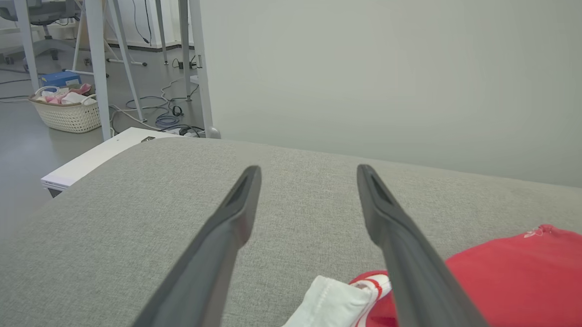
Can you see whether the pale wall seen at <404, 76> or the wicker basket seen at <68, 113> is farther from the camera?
The wicker basket.
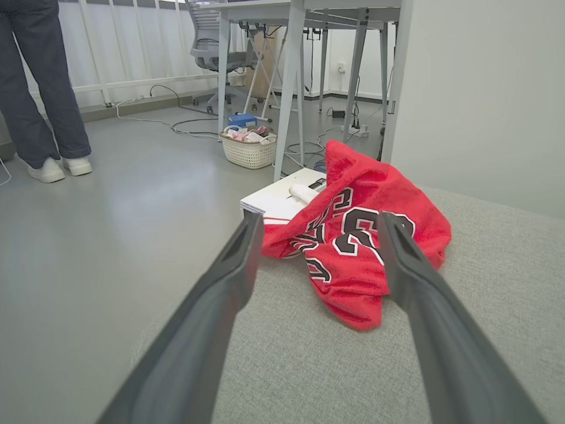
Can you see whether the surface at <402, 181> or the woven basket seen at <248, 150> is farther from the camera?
The woven basket seen at <248, 150>.
